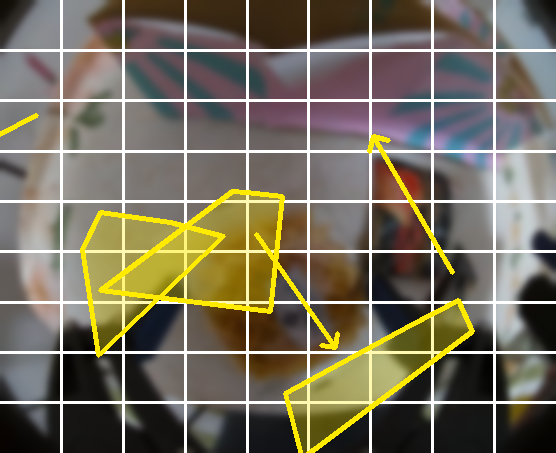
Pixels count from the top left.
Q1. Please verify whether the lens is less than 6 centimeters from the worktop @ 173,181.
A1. Nope.

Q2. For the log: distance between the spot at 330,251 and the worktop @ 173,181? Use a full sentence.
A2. In the real scene, the spot at 330,251 and the worktop @ 173,181 are separated by 10.5 centimeters, point to point.

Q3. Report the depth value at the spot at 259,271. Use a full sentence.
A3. The estimated depth of the spot at 259,271 from the camera is 10.6 centimeters.

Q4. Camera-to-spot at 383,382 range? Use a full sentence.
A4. The camera sees the spot at 383,382 at a depth of 11.4 centimeters.

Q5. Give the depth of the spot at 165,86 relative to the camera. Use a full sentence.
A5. Seen from the camera, the spot at 165,86 lies at a depth of 9.2 centimeters.

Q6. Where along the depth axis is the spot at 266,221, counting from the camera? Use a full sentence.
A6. The spot at 266,221 is at a depth of 12.1 centimeters.

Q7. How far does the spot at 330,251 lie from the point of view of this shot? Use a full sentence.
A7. From the lens, the spot at 330,251 is about 11.4 centimeters away.

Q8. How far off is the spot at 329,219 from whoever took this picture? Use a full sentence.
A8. Seen from the camera, the spot at 329,219 lies at a depth of 12.3 centimeters.

